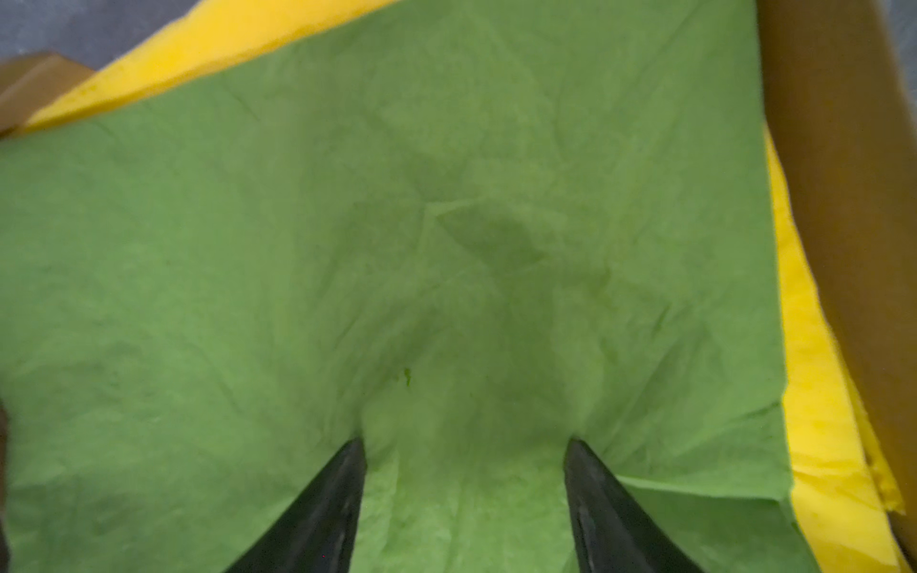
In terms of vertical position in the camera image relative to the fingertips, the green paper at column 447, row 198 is further up.
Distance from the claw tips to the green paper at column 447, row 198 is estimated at 7cm.
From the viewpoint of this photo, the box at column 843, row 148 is 6cm away.
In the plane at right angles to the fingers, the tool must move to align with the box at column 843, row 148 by 8cm right and 8cm up.
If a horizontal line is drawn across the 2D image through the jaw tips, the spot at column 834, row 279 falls above it.
